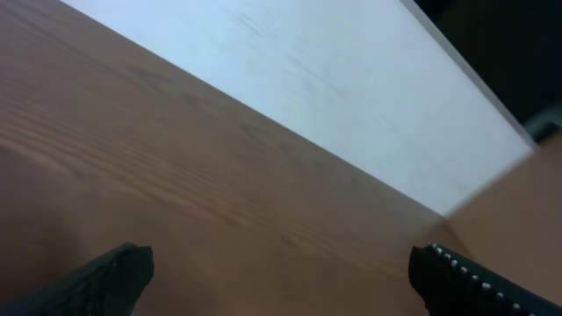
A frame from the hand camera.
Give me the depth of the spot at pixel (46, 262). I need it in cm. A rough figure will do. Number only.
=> 20
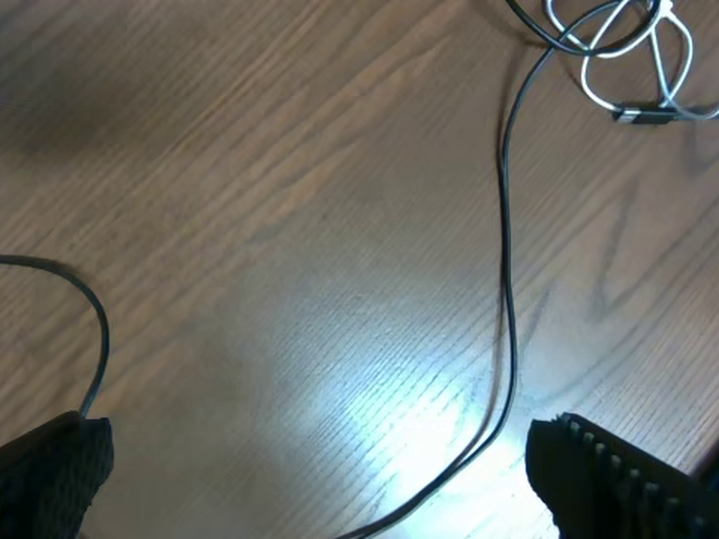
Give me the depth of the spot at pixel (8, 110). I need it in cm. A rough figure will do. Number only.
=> 30
